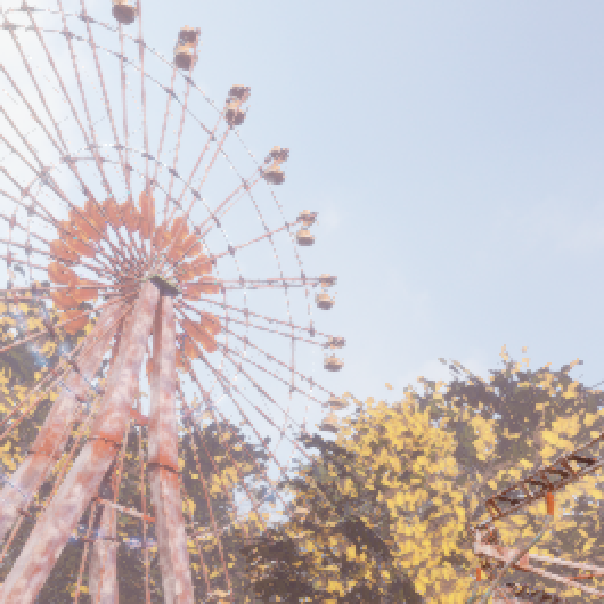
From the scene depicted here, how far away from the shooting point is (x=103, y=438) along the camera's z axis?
3855 cm

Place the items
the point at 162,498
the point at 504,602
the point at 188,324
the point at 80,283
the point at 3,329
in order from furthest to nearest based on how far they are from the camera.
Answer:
the point at 3,329 > the point at 188,324 > the point at 80,283 > the point at 162,498 > the point at 504,602

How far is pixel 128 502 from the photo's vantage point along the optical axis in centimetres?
7214

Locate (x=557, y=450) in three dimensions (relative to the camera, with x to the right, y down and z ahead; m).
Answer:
(20.56, 12.28, 57.33)

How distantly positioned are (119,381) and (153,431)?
371cm

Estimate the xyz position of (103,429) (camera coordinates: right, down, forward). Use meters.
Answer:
(-10.73, 7.20, 38.94)

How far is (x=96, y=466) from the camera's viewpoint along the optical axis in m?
37.4

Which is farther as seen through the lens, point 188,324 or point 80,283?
point 188,324

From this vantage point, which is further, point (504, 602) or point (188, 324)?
point (188, 324)

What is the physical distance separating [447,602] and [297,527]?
35.3 ft

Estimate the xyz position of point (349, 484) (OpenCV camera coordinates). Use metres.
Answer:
(2.52, 9.78, 37.11)

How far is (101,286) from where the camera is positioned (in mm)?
44781

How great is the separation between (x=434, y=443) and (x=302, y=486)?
7788 millimetres

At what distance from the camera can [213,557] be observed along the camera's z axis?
215ft

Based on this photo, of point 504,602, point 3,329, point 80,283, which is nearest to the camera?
point 504,602

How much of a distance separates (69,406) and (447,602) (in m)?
25.3

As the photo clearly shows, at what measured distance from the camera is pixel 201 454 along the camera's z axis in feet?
229

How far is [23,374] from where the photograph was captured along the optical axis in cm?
7137

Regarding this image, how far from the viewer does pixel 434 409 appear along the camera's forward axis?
177ft

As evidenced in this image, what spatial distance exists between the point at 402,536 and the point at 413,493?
23.1 feet

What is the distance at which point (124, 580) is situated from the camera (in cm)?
6592

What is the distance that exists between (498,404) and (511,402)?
99 cm
